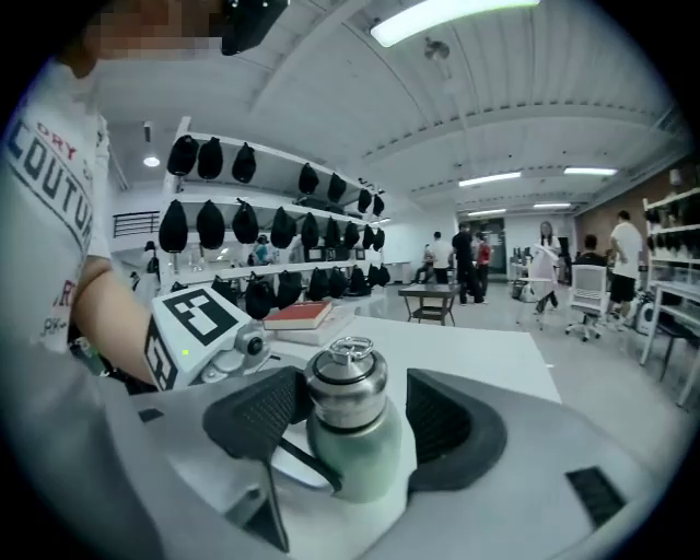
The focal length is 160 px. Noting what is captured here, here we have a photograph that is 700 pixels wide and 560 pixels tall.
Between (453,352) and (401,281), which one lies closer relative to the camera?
(453,352)

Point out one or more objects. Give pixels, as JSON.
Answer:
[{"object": "steel lid", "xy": [347, 384]}]

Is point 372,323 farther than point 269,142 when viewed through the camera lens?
No

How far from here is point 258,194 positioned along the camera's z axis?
1347mm

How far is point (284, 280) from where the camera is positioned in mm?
965

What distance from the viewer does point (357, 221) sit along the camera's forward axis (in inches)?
60.99

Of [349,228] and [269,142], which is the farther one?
[269,142]

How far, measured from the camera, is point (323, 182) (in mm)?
1376

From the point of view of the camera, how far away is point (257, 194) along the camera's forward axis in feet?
4.393

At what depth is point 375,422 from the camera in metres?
0.082

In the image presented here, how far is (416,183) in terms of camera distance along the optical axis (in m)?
3.381

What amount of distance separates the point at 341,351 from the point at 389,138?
297.1 centimetres

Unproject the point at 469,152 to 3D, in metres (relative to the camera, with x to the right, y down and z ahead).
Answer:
(2.097, -2.369, 2.030)

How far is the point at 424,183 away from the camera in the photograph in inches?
131.73

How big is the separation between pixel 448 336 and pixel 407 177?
3.858 meters

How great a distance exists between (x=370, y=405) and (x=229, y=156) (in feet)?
4.693

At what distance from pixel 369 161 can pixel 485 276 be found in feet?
11.062

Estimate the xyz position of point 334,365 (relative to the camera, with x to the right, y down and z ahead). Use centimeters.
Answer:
(-0.9, 4.2, 8.4)
